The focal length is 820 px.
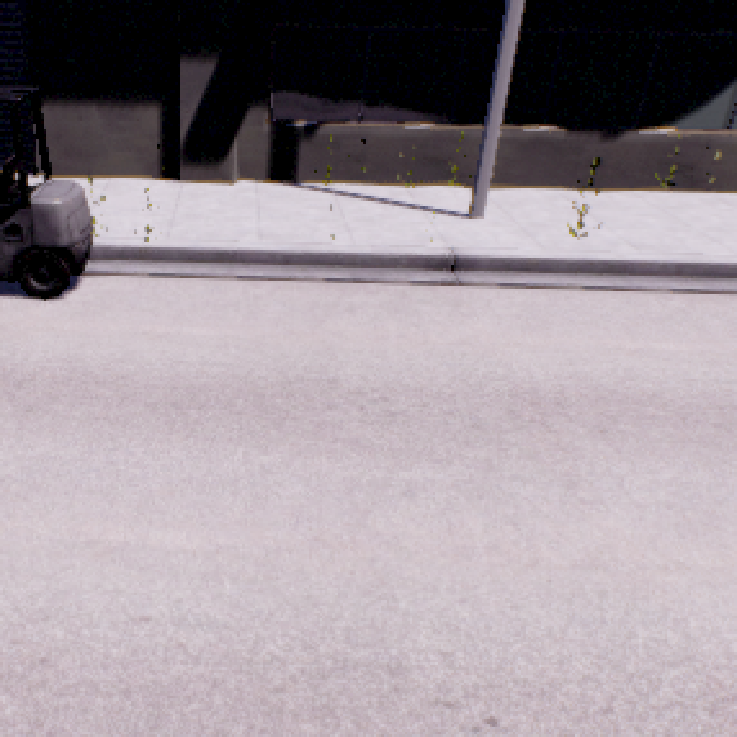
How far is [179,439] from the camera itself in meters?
6.73

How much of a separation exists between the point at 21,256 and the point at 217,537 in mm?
5448

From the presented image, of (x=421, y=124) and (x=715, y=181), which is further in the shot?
(x=715, y=181)

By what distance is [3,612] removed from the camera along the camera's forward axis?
4593mm

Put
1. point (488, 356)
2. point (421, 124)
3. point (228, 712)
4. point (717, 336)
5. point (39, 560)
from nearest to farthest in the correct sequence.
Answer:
point (228, 712), point (39, 560), point (488, 356), point (717, 336), point (421, 124)

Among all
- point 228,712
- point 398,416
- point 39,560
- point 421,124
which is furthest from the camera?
point 421,124

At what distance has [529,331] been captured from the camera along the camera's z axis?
386 inches

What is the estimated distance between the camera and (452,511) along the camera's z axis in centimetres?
629

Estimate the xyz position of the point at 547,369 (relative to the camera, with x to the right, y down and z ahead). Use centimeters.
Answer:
(168, 6, 886)

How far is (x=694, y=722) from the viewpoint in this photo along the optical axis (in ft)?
15.5

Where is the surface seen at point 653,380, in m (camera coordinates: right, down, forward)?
(2.65, 0.17, 8.89)

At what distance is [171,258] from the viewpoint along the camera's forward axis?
1067 centimetres

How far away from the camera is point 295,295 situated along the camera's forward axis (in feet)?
33.4

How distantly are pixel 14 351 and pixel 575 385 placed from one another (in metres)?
5.56

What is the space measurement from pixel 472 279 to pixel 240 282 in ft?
9.61

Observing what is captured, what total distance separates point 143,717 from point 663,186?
45.1 ft

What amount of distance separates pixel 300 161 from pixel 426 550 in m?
9.90

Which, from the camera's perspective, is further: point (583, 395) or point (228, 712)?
point (583, 395)

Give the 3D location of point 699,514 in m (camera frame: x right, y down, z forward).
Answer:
(2.34, 1.11, 6.70)

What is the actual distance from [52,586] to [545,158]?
1217 cm

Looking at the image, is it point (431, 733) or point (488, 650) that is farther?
point (488, 650)

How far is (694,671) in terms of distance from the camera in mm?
5111

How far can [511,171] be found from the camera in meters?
15.0
